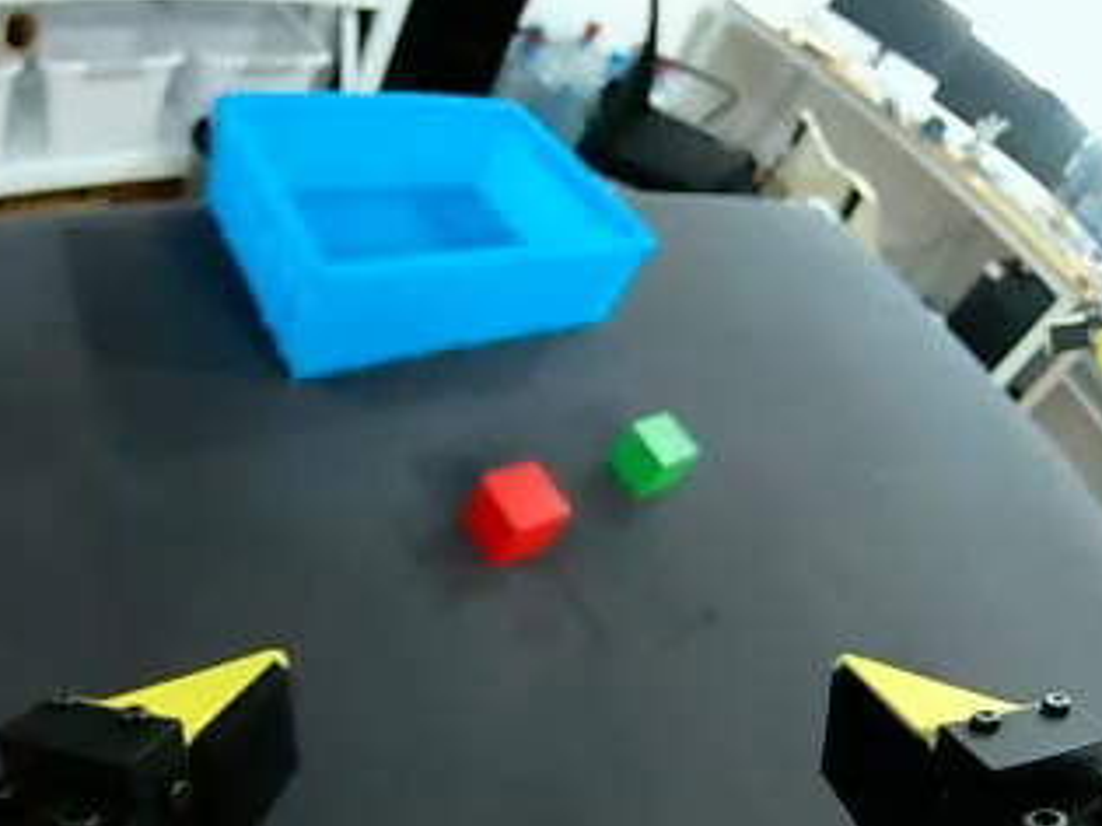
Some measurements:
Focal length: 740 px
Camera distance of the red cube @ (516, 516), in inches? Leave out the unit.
12.1
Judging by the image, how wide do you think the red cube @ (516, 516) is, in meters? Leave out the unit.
0.044
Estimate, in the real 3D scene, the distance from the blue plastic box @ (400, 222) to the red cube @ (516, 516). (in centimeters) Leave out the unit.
24.5
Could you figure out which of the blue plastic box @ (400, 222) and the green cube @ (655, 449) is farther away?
blue plastic box
